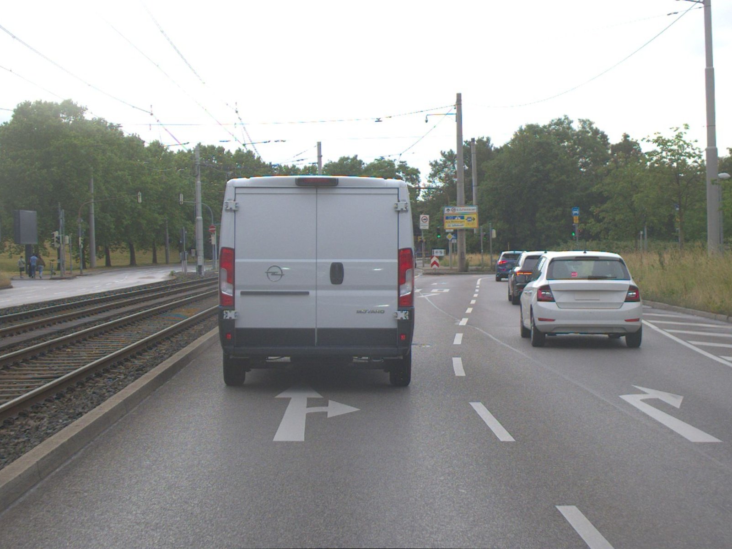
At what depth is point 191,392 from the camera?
1580 cm

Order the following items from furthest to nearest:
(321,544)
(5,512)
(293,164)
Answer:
(293,164), (5,512), (321,544)

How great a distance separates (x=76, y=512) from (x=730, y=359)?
13893 mm

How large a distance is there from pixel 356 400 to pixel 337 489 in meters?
5.61

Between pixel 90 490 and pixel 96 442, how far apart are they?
7.31 feet

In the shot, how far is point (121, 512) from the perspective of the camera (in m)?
8.80

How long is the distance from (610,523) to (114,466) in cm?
360

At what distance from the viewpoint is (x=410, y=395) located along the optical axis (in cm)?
1575

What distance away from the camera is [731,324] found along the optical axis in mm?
30457

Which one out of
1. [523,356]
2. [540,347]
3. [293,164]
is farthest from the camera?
[540,347]

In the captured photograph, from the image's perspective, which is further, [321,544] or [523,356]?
[523,356]

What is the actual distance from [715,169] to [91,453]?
5788 cm

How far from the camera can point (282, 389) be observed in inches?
633

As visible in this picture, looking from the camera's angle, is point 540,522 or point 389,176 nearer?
point 540,522

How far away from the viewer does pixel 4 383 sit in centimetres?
1839

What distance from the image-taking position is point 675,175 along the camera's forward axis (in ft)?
216

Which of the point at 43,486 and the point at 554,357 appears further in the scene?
the point at 554,357

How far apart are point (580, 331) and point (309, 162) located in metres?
8.34

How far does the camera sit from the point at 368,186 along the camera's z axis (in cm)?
1545

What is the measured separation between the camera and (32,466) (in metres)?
9.85

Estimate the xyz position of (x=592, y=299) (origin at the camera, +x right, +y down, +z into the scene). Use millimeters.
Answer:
(3256, 366, 22586)

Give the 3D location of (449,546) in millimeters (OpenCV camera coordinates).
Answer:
(427, 1377, 7996)

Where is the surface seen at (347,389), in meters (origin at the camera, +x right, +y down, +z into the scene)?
(-0.20, 1.19, 16.27)
